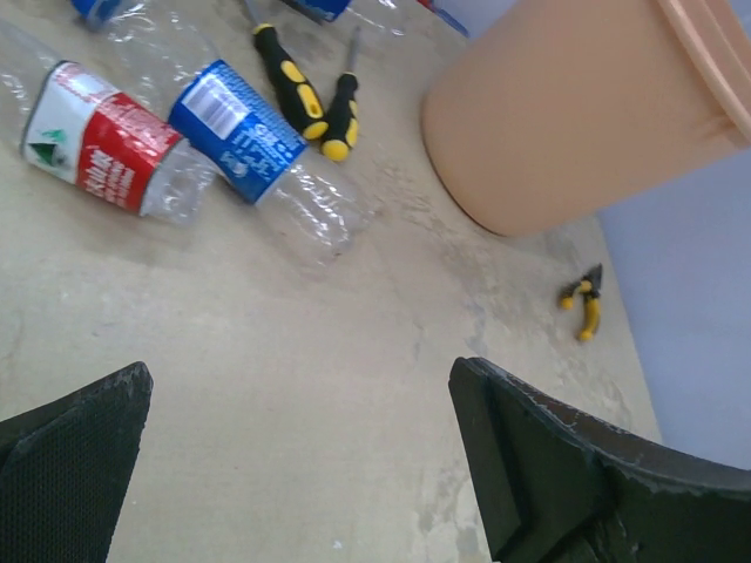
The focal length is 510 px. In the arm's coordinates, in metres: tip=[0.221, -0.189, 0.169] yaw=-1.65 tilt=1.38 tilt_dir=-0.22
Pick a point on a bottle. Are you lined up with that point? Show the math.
Bottle: pixel (81, 131)
Spot straight below the gripper: (134, 447)
Offset right in the image ≈ -0.070 m
Offset up in the image ≈ 0.132 m
Image right, in the arm's axes = (cos(yaw), sin(yaw)) = (cos(-1.65), sin(-1.65)) = (-0.079, -0.997)
Image up, in the arm's axes = (-sin(yaw), cos(yaw)) = (0.997, -0.079)
Move = offset right · image right + offset up · image up = -0.070 · (-0.079, -0.997) + 0.132 · (0.997, -0.079) = (0.137, 0.059) m
New position = tip + move = (0.221, -0.189) + (0.137, 0.059) = (0.358, -0.130) m
Length of the move = √(0.137² + 0.059²) = 0.149 m
Lined up (within 0.02 m)? 0.149 ≥ 0.02, so no
